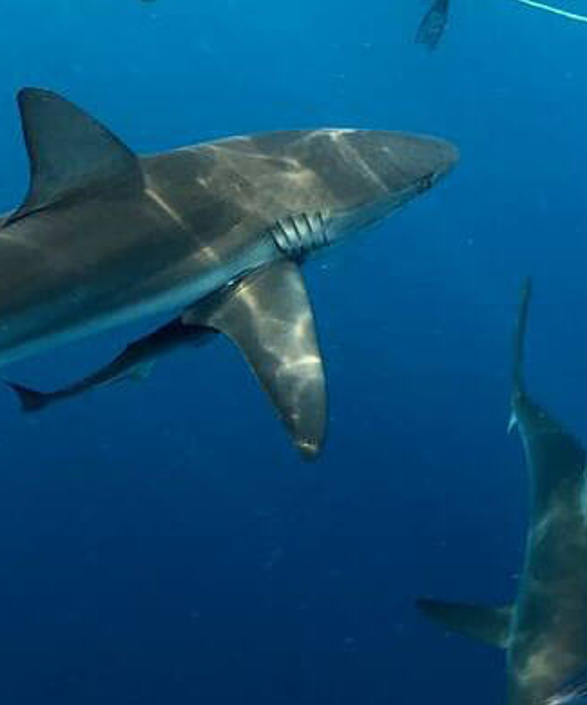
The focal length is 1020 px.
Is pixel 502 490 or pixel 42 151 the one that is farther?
pixel 502 490

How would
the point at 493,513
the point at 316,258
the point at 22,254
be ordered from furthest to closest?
the point at 493,513
the point at 316,258
the point at 22,254

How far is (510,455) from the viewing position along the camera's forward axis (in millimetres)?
14444

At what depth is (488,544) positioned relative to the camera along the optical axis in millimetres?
12509

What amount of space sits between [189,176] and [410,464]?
352 inches

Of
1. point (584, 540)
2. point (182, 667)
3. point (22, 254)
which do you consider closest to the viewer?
point (22, 254)

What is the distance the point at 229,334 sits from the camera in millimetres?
5262

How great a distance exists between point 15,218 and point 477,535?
872 centimetres

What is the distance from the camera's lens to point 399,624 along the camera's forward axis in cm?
1135

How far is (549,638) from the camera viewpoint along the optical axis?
6728 mm

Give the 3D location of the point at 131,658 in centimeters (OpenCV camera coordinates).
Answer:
(-169, 319, 1090)

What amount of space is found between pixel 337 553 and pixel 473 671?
87.6 inches

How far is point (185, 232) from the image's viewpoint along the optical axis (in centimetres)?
547

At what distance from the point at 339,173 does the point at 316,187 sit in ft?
0.84

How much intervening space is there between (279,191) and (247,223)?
364mm

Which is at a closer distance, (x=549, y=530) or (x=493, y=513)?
(x=549, y=530)

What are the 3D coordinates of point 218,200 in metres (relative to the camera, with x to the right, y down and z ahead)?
(-0.42, -0.85, 5.66)

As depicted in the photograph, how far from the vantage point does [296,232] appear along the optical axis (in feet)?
19.1

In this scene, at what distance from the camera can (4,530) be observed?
42.4ft

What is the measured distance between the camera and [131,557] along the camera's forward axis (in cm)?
1232

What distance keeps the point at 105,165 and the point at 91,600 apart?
288 inches

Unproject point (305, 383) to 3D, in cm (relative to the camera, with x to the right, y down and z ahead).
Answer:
(6, 14, 488)

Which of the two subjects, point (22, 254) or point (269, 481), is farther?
point (269, 481)
